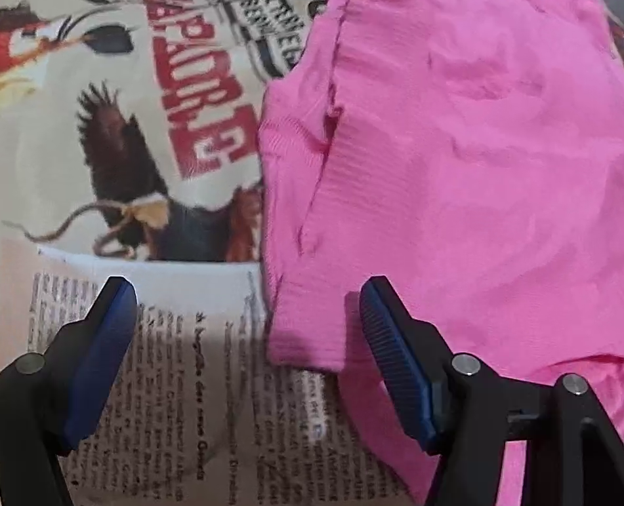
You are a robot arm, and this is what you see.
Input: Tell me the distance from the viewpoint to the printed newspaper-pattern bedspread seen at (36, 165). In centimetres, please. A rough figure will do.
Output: 14 cm
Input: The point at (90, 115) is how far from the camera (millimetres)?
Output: 154 mm
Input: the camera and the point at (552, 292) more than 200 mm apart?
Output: Nope
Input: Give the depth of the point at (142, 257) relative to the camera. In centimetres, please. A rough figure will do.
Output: 15 cm
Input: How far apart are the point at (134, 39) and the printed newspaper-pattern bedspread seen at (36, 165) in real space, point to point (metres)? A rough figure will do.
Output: 0.09 m
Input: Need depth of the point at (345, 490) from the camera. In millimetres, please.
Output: 117 mm
